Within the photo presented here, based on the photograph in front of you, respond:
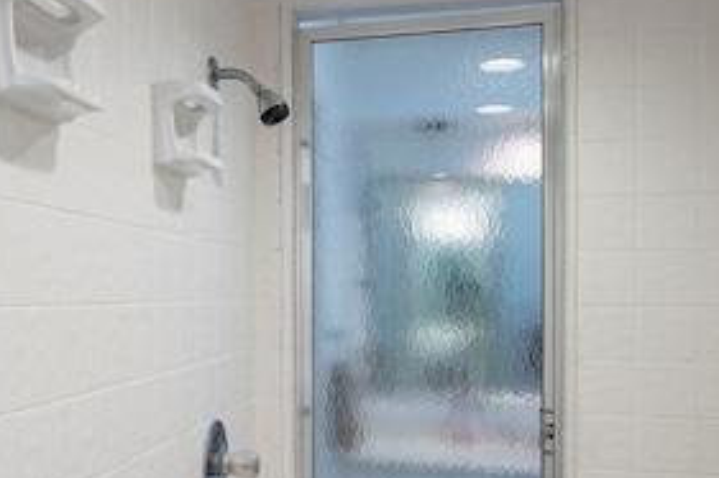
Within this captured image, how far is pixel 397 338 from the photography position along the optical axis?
210 cm

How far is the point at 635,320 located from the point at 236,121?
3.50 feet

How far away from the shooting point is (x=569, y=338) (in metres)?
2.03

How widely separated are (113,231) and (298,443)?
3.62ft

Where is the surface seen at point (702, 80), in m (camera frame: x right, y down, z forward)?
(0.77, -0.36, 2.05)

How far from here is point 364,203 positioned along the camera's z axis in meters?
2.14

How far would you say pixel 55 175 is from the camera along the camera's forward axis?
0.96 m

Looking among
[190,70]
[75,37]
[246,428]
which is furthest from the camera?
[246,428]

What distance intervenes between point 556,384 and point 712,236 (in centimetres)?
49

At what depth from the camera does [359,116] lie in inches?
85.4

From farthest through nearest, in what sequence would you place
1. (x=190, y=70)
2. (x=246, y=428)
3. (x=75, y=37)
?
(x=246, y=428) → (x=190, y=70) → (x=75, y=37)

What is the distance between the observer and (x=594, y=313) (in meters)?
2.03

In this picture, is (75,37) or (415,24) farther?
(415,24)

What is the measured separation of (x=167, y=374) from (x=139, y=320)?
172 mm

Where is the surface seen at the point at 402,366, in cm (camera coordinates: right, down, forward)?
(10, 34, 210)

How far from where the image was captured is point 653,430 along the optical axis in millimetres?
1999

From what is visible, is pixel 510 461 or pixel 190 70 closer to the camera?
pixel 190 70

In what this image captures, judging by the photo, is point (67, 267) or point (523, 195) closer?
point (67, 267)

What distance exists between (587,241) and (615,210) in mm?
96

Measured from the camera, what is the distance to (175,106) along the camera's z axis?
1327mm

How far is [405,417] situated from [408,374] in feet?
0.37

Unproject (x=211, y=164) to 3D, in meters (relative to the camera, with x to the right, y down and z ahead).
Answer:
(-0.27, -0.13, 1.40)

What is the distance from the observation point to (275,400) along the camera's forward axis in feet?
6.71
